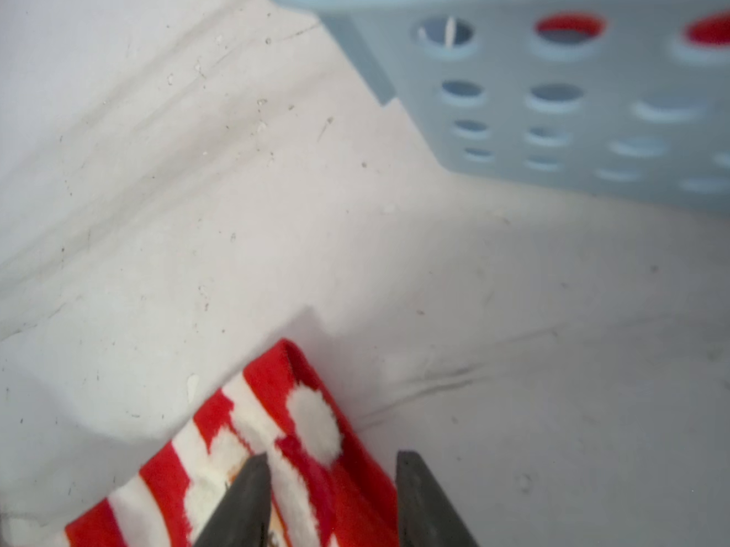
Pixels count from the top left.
<question>Sideways and up-down adjustment to point the claw at the blue basket @ <654, 70>? I need it in cm. Just the number. Positive means right and up.</question>
<answer>[4.5, 8.7]</answer>
